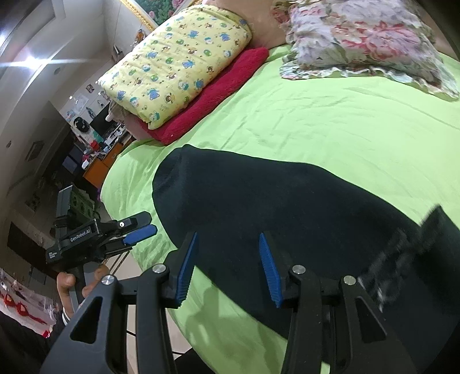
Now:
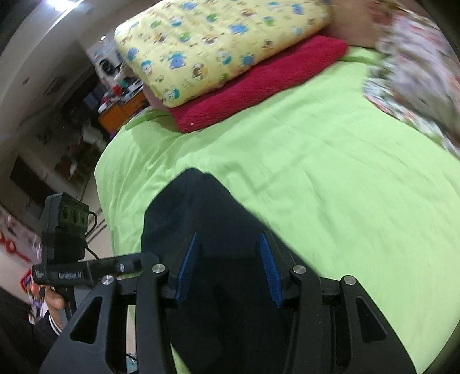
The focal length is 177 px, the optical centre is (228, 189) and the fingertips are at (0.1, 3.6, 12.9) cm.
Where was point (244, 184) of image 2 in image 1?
[213, 149]
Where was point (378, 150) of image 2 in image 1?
[290, 100]
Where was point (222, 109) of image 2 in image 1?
[190, 119]
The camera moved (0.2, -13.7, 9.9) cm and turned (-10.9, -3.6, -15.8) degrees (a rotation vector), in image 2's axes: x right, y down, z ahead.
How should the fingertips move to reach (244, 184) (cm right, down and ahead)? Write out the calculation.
Match in image 1: (213, 149)
Lens distortion: small
Corrected for the turn = (213, 149) rotated by (10.9, 3.6, 15.8) degrees = (240, 111)
Shift in y = 111 - 184 = -73 px
Pixels from centre = 111 - 189 = -78 px
Depth = (focal length * move down - pixels from centre * move ahead) / shift = (177 * (-13.7) - (-78) * 9.9) / (-73) = (-2424.9 - (-772.2)) / (-73) = -1652.7 / (-73) = 22.6 cm
Right of the camera = (x - centre x) * depth / focal length = (244 - 228) * 22.6 / 177 = 2.0 cm
Down from the camera = (y - centre y) * depth / focal length = (184 - 189) * 22.6 / 177 = -0.6 cm
Offset = (right, down, depth) - fingertips = (2.0, -0.6, 22.6) - (0.1, 3.6, 12.9) = (1.9, -4.2, 9.7) cm
Between the fingers? no
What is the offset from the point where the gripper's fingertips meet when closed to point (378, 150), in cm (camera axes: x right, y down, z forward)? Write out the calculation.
Match in image 1: (290, 100)
Lens distortion: too large to triangulate
Estimated depth ~ 15.6 cm
Right of the camera ~ 18.5 cm
Down from the camera ~ -4.8 cm
Offset = (right, down, depth) - fingertips = (18.5, -4.8, 15.6) - (0.1, 3.6, 12.9) = (18.4, -8.4, 2.7) cm
Between the fingers? no
